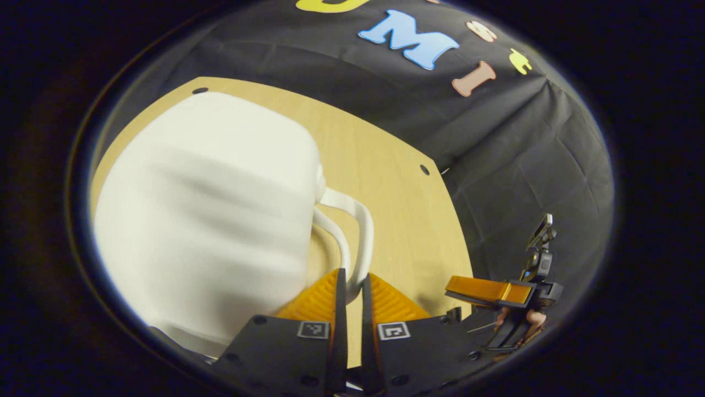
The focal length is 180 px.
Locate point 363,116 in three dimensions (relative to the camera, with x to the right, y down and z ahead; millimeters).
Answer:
(58, -505, 819)

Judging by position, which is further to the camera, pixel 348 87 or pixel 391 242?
pixel 348 87

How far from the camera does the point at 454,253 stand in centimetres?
51.8

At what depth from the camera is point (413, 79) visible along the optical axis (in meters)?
0.628

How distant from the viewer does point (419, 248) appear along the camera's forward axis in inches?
17.12

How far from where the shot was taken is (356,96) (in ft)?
2.353

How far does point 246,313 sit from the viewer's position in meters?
0.078

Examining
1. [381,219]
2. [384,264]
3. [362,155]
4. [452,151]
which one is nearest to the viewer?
[384,264]

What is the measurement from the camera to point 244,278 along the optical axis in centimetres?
8.6

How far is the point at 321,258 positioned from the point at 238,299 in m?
0.217

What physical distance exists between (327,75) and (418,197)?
2.404ft

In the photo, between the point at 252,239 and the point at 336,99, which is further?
the point at 336,99

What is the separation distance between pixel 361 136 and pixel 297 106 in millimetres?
260

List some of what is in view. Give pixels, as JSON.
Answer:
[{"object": "suitcase", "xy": [210, 220]}]

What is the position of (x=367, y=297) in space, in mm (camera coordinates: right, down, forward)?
(10, 73, 103)

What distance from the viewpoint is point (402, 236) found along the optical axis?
427 millimetres

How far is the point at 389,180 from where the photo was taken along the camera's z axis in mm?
525

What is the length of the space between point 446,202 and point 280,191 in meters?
0.722
